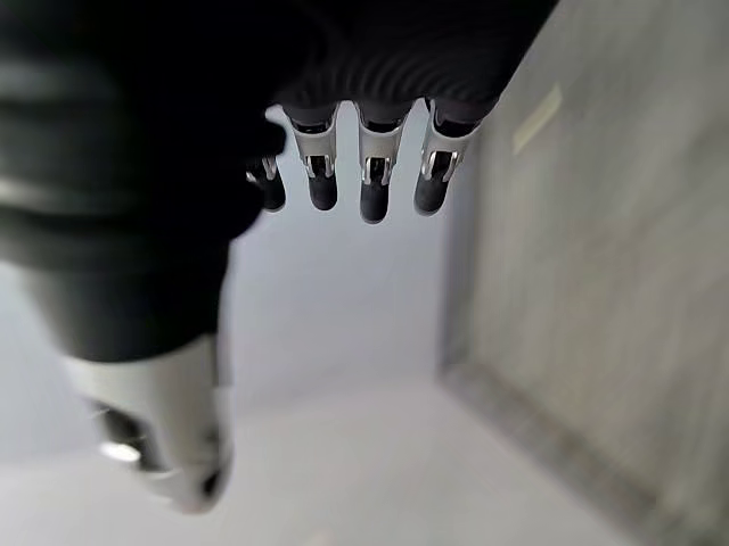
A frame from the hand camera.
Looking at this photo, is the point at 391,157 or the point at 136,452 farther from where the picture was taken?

The point at 391,157

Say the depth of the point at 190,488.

Approx. 3.7 in

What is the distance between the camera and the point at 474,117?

Approx. 3.9 in

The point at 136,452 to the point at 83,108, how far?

Approx. 2.7 in

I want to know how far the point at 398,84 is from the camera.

Approx. 2.8 in

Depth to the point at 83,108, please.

Approx. 2.0 in

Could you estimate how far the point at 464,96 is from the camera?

Approx. 3.2 in

